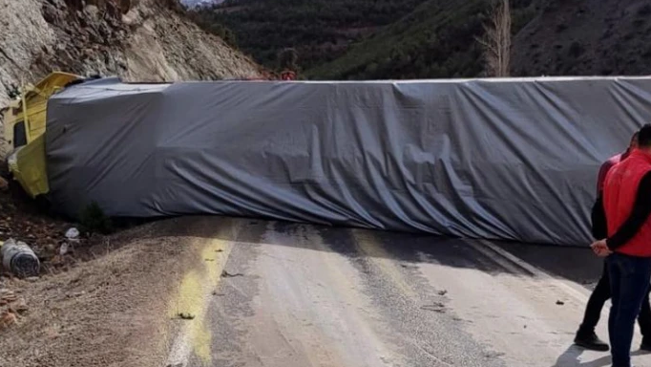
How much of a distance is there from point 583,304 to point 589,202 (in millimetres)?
2837

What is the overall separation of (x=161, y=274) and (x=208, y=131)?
4082 mm

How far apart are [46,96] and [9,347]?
7711 mm

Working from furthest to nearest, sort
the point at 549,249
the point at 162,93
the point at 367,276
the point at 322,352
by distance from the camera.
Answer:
the point at 162,93 > the point at 549,249 > the point at 367,276 > the point at 322,352

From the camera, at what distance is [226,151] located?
11.2 metres

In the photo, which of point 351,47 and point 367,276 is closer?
point 367,276

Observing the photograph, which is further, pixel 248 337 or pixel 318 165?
pixel 318 165

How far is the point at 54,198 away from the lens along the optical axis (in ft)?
39.1

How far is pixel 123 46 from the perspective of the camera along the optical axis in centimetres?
2136

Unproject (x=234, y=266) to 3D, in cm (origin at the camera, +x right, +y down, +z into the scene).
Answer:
(-92, 83, 816)

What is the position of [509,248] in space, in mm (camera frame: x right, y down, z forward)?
(2239, 786, 9857)

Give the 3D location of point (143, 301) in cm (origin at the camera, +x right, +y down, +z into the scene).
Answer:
(-146, 95, 649)

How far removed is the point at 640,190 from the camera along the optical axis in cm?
499

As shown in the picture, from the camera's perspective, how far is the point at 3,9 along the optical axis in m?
16.2

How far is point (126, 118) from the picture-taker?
1160cm

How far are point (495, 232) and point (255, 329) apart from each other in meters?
5.09

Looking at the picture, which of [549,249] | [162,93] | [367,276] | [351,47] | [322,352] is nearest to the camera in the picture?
[322,352]

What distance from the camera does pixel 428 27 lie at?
232 ft

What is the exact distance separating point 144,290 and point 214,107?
4925 millimetres

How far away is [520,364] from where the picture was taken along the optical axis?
5.39 metres

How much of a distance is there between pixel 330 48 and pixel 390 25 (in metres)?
7.90

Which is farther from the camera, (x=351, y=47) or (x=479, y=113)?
(x=351, y=47)

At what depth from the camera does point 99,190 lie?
1157cm
